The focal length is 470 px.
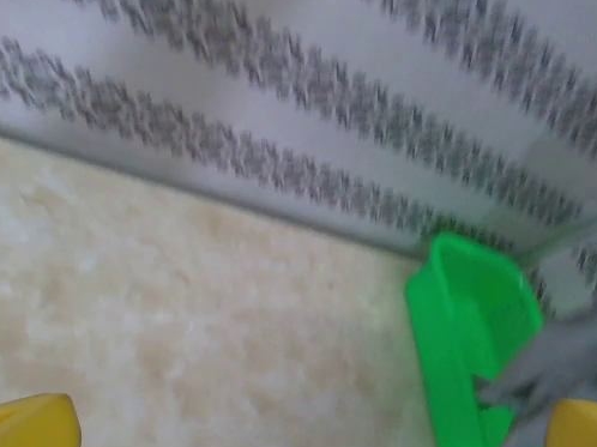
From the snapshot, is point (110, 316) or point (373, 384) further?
point (373, 384)

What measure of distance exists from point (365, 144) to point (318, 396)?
312 mm

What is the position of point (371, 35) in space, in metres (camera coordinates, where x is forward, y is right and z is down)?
(0.463, 0.070, -0.181)

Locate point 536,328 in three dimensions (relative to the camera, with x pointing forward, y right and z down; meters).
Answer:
(0.773, 0.401, 0.177)

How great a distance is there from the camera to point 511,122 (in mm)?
591

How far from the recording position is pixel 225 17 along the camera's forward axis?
42.9cm

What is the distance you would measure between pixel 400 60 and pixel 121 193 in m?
0.336

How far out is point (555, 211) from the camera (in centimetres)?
78.6

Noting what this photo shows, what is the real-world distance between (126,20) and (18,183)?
19.3cm

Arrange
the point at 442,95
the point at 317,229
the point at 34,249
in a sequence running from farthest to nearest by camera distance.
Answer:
the point at 317,229 → the point at 442,95 → the point at 34,249

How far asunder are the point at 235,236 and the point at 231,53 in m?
0.230

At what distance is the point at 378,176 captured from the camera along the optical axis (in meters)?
0.651

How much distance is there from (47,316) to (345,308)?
377 millimetres

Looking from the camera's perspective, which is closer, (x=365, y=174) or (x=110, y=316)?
(x=110, y=316)

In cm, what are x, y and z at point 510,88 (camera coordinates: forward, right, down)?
(54.1, 24.3, -15.5)

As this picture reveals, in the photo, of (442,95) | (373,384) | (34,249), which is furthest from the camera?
(373,384)

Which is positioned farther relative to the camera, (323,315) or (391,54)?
(323,315)

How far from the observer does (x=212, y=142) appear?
1.820 feet

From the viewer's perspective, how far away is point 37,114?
0.488 metres

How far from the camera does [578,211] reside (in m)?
0.794

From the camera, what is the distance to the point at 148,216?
0.540 m

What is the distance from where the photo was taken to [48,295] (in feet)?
1.414

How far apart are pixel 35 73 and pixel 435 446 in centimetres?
64.5
